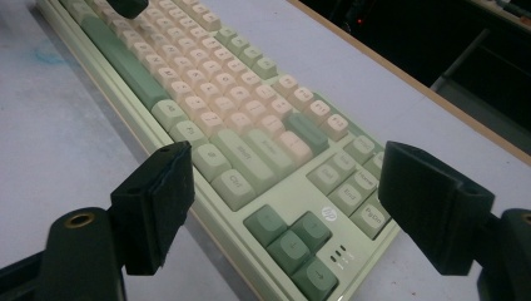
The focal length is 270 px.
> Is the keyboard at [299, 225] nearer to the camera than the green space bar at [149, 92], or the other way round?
keyboard
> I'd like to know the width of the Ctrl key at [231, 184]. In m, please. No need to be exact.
0.02
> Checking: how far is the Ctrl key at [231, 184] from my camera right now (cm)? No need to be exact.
16
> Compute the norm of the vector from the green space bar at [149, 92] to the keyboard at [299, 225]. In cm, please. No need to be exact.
13
